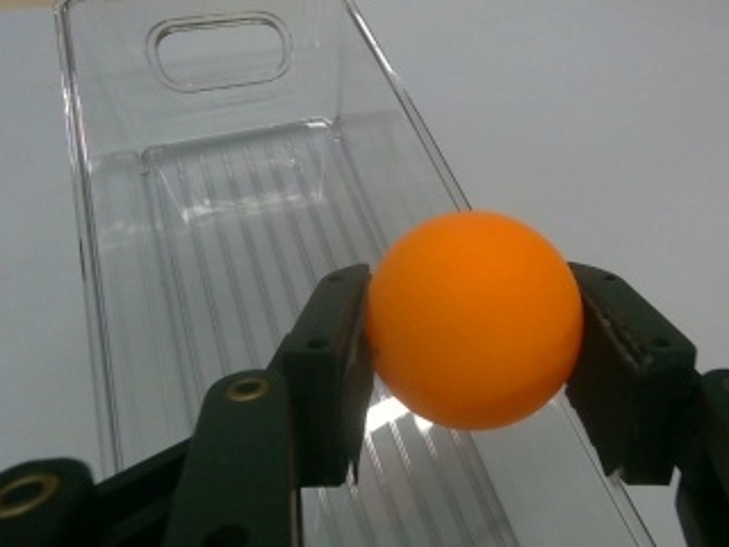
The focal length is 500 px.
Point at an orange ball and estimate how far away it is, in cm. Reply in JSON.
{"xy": [474, 313], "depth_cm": 6.8}
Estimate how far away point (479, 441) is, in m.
0.185
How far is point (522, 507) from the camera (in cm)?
17.5
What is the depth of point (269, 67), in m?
0.224
